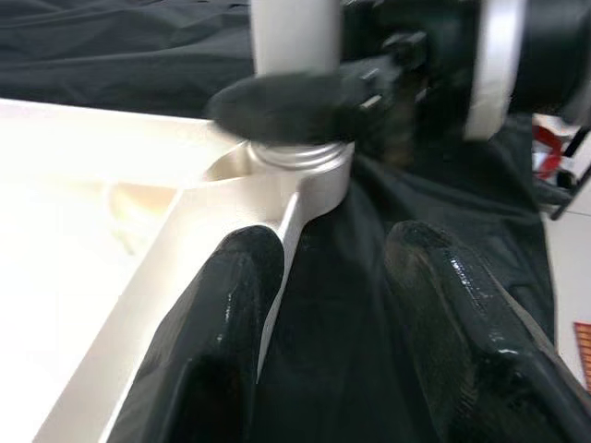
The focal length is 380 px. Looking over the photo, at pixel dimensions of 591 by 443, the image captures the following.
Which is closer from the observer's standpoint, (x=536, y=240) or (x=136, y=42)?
(x=536, y=240)

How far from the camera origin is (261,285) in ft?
0.258

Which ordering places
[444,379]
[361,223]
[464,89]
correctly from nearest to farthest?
[444,379]
[464,89]
[361,223]

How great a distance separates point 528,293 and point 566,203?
98.5 cm

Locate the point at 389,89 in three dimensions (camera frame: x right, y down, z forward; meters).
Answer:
(0.027, -0.040, 0.115)

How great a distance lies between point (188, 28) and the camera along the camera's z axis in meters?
0.338

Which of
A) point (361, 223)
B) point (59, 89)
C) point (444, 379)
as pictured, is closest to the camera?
point (444, 379)

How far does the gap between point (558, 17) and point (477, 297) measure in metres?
0.093

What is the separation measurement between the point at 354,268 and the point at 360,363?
0.136 feet

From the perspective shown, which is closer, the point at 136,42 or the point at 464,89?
the point at 464,89

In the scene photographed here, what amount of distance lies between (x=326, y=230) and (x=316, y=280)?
0.028m

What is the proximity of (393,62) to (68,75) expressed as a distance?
28.0 centimetres

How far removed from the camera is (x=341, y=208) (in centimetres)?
18.2

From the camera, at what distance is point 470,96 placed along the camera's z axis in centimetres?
11.6

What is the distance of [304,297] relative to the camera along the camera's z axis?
149mm

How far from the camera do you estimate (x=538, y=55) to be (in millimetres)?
109

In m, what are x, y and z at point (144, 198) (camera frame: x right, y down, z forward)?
(-0.079, -0.011, 0.191)

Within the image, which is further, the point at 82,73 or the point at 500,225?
the point at 82,73

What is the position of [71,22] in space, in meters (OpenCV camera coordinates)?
(-0.220, -0.190, 0.360)

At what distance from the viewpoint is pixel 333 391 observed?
123 mm

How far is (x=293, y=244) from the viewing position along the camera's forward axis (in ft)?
0.527

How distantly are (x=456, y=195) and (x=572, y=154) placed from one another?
3.201 feet

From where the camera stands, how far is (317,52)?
123 mm
